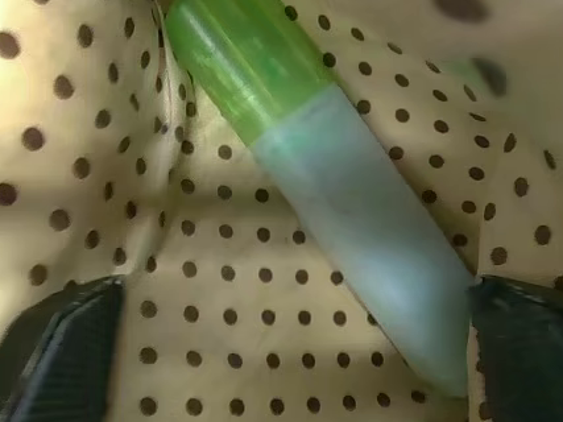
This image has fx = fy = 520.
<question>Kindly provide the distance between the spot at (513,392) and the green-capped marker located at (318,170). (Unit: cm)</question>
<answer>approx. 5.7 centimeters</answer>
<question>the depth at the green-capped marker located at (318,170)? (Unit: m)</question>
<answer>approx. 0.115 meters</answer>
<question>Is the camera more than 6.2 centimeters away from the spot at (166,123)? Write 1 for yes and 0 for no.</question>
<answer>1</answer>
